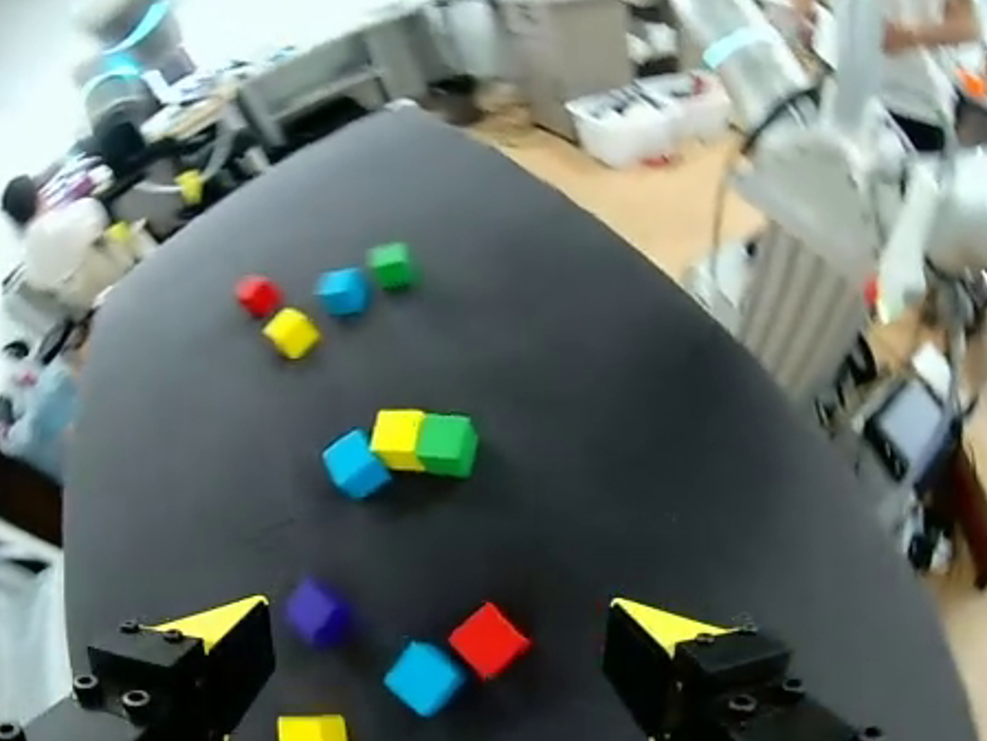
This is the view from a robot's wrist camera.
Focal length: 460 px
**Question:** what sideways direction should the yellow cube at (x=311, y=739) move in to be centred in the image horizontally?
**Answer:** Right.

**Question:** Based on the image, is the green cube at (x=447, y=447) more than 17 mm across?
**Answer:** Yes.

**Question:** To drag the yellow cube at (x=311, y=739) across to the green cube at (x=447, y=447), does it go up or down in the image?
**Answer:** Up.

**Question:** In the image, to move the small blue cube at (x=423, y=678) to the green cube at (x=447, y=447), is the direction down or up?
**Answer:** Up.

